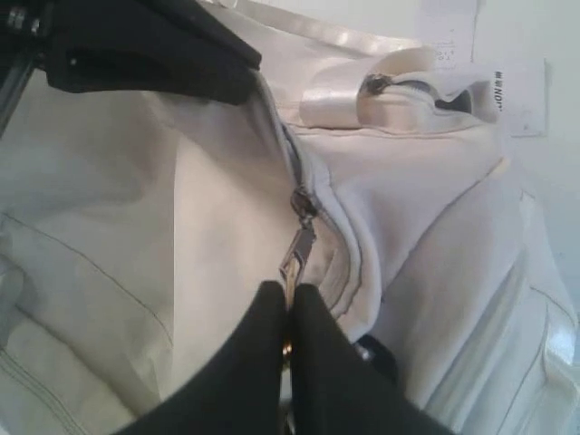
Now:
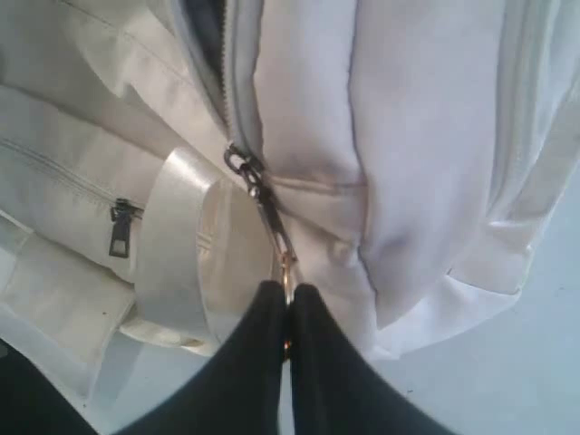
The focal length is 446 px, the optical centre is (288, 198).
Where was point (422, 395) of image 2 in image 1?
out of view
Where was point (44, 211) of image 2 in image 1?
out of view
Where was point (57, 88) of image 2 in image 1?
[72, 329]
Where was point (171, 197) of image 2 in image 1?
out of view
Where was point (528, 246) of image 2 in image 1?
out of view
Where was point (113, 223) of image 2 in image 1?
out of view
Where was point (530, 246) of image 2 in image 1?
out of view
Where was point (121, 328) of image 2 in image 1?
out of view
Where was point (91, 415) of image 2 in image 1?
out of view
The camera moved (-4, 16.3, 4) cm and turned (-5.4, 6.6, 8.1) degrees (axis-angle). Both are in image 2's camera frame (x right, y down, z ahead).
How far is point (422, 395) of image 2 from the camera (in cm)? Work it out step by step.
In image 1: out of view, so can't triangulate
Depth by eye: about 26.7 cm
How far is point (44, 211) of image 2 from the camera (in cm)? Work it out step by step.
In image 1: out of view, so can't triangulate
Depth by eye: about 27.7 cm
